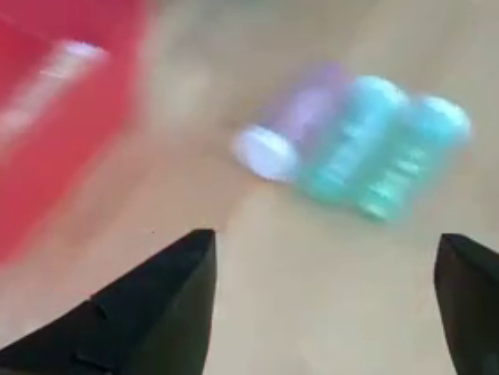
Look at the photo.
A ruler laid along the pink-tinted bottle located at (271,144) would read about 66 mm.
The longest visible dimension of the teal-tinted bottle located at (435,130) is 66 mm.
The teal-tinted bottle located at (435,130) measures 26 mm across.
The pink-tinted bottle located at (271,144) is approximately 25 mm in width.
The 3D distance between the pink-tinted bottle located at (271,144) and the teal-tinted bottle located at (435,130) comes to 79 mm.
